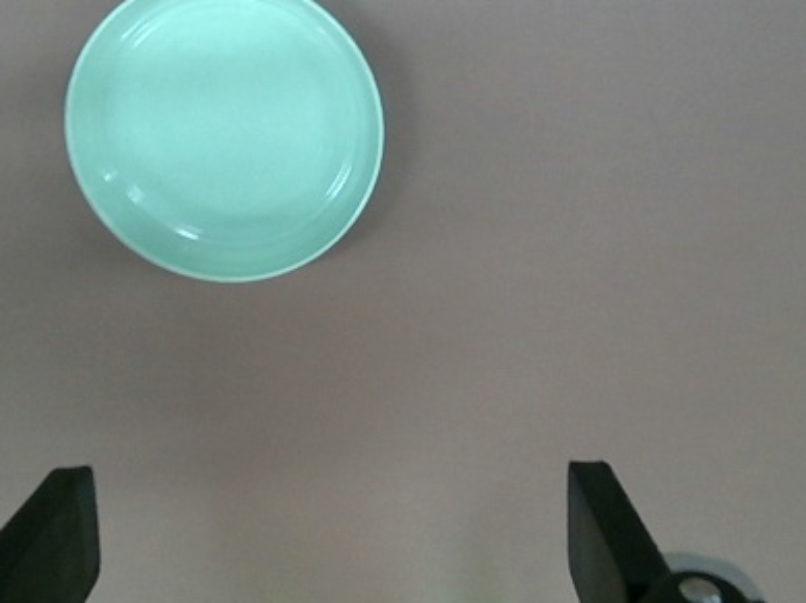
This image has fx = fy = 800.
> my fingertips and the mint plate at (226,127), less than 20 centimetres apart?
nope
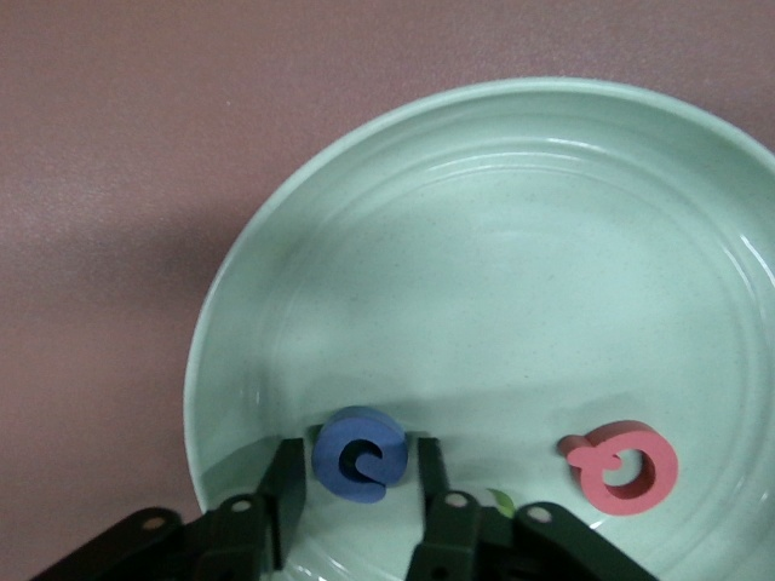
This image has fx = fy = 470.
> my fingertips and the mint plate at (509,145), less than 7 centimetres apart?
nope
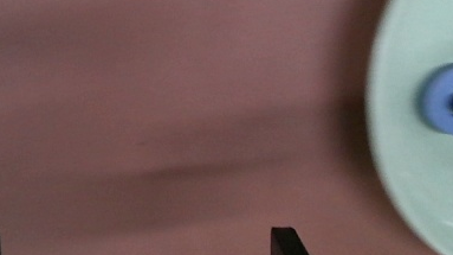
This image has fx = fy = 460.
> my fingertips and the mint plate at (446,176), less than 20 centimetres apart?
yep
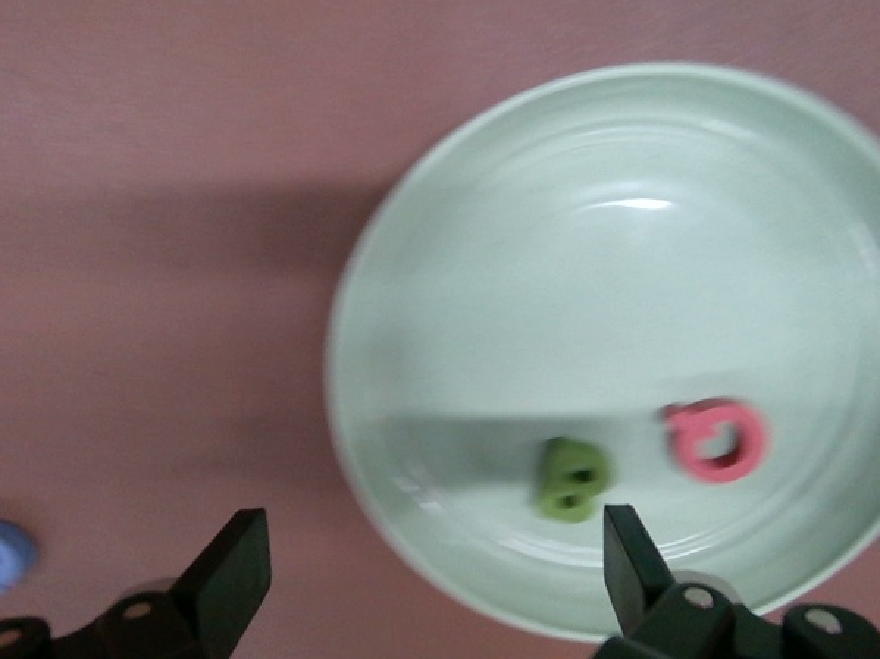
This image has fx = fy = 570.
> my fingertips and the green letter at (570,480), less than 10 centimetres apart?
yep
